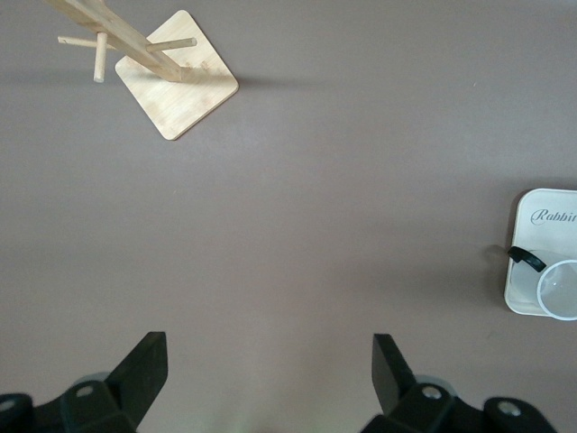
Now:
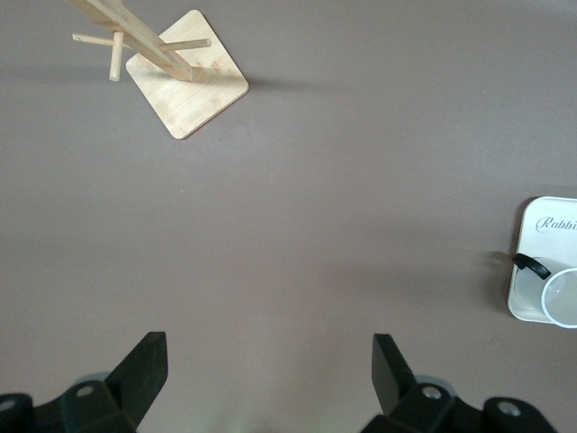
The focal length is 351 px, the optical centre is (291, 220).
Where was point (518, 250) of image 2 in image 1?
[514, 243]
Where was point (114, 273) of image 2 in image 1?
[110, 276]
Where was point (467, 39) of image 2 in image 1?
[457, 32]
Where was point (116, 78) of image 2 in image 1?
[101, 79]
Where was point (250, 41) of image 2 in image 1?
[238, 40]
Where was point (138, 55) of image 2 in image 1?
[127, 57]
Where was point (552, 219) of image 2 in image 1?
[547, 211]
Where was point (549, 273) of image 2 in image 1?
[544, 266]
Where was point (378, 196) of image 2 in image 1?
[371, 192]
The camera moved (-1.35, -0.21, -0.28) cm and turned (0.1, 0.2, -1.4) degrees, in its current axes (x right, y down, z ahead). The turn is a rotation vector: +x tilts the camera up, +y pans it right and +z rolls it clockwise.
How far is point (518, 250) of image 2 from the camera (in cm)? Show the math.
Same point in image 1: (514, 243)
Lens distortion: small
Without the rotation = (514, 243) rotated by (-0.1, -0.2, 1.4) degrees = (512, 249)
Disparity in x = 512 − 518 = -6 px, too small to triangulate
Depth ≈ 60.4 cm
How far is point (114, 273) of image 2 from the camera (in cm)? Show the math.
Same point in image 1: (110, 276)
Lens distortion: small
Without the rotation = (110, 276) rotated by (-0.1, -0.2, 1.4) degrees = (107, 272)
Disparity in x = 107 − 114 = -7 px, too small to triangulate
Depth ≈ 66.0 cm
